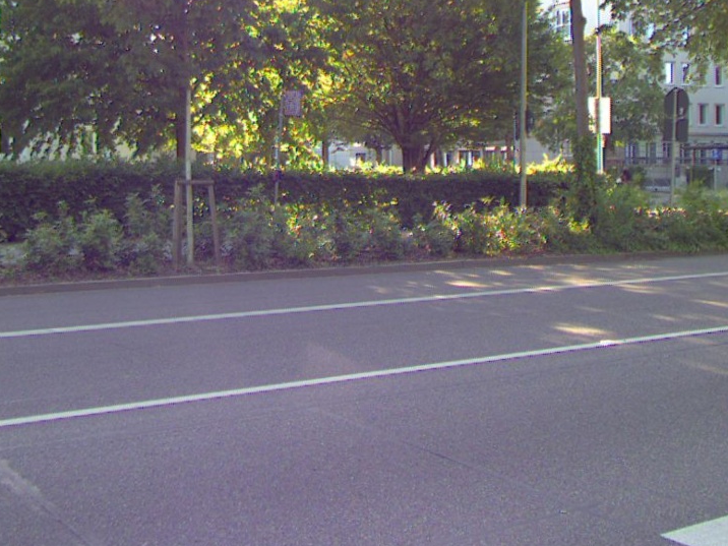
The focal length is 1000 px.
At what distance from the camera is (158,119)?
24819mm

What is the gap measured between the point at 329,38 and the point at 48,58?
6452mm

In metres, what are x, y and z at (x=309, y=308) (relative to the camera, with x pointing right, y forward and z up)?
(-0.58, 10.36, -0.34)

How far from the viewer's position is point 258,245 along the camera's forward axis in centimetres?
1482

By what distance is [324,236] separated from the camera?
52.2 ft

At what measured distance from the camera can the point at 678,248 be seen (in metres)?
19.3

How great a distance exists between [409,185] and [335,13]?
447 cm

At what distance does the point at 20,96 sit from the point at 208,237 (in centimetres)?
1049

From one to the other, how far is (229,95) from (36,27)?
456 cm

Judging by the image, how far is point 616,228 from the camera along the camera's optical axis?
1934cm

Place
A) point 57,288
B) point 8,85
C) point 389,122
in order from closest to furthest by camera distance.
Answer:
point 57,288 → point 8,85 → point 389,122

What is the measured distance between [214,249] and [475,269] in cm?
379

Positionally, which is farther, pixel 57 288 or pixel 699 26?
pixel 699 26

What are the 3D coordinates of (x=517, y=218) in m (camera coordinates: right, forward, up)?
(2.66, 18.11, 0.95)

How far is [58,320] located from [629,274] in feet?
26.4

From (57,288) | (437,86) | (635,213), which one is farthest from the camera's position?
(437,86)

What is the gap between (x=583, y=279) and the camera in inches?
523

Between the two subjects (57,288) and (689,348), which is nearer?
(689,348)

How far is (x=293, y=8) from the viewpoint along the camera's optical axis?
22529 mm

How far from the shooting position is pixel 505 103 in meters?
29.6

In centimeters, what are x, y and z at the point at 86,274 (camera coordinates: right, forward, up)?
(-361, 1278, -2)

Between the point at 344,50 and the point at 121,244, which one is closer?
the point at 121,244

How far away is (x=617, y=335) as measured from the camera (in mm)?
8646
